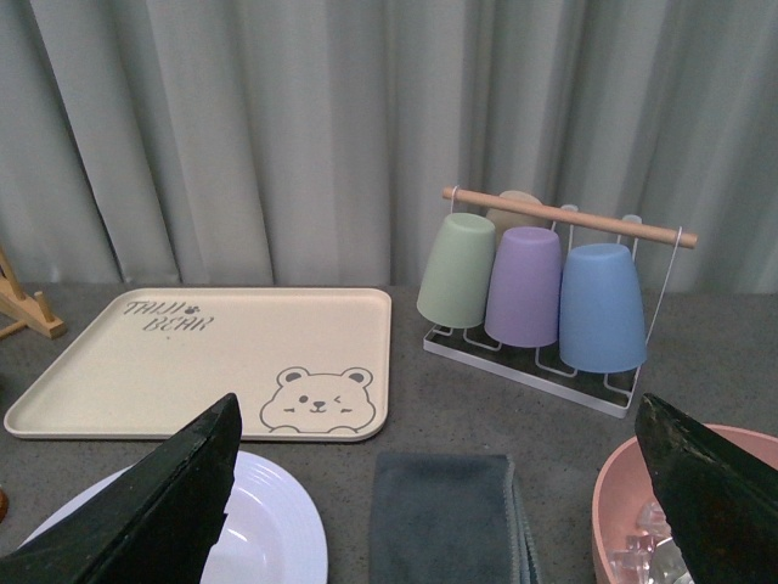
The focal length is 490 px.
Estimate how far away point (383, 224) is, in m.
0.673
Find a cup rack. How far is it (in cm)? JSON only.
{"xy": [536, 368], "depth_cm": 52.3}
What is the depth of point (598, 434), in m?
0.458
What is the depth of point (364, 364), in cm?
55.2
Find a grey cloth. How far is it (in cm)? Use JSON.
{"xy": [446, 514], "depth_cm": 37.5}
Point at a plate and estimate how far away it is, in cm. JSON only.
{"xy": [271, 540], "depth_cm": 35.1}
